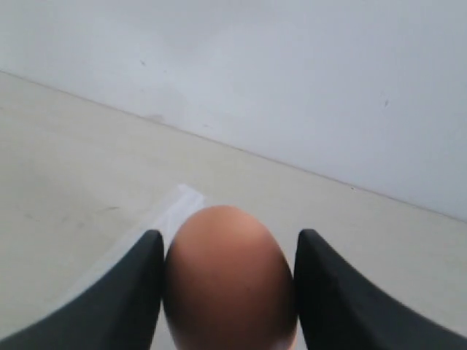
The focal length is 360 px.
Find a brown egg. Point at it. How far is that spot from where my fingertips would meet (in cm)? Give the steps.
Where the fingertips would meet: pixel (230, 255), depth ≈ 12.0 cm
Brown egg: pixel (228, 285), depth ≈ 9.5 cm
Ahead = object depth − fingertip depth = 9.5 − 12.0 = -2.5 cm
Right of the fingertips ≈ -0.1 cm
Down from the fingertips ≈ 0.1 cm
Straight-line distance = √(ahead² + right² + down²) = √((-2.5)² + (-0.1)² + 0.1²) = 2.5 cm
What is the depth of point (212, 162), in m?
0.370
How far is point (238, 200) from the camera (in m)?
0.338
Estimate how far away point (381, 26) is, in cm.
27.8
